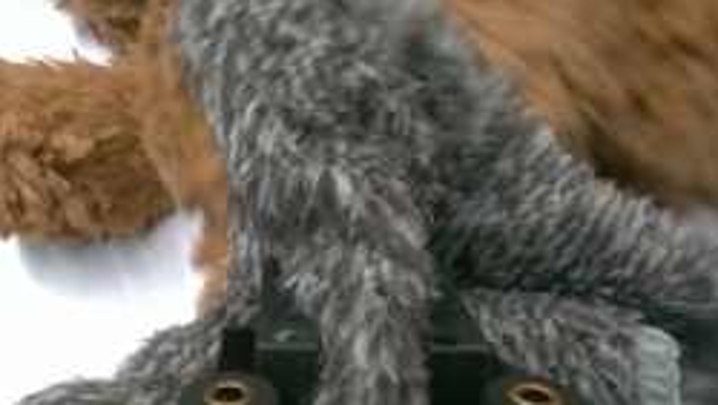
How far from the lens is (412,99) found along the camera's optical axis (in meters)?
0.098

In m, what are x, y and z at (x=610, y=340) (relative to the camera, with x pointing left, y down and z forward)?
(-0.037, 0.021, 0.095)

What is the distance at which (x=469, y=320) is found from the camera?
3.27 inches

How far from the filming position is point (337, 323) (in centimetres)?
7.7

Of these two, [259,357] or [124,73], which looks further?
[124,73]

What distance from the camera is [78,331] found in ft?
0.567

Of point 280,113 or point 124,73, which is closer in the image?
point 280,113

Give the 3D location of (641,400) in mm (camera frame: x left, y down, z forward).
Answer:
(-40, 28, 91)

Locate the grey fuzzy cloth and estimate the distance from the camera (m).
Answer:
[351, 193], 0.084 m

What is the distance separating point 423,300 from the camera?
0.080 meters

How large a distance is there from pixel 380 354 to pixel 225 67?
2.00 inches

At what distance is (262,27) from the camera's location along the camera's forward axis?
0.324 feet

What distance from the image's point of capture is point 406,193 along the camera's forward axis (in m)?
0.088

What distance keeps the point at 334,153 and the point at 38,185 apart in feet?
0.367

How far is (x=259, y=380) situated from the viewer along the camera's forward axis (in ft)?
0.235

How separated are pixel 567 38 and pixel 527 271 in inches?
2.25

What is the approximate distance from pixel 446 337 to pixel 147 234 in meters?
0.141

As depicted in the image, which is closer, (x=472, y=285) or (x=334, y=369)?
(x=334, y=369)
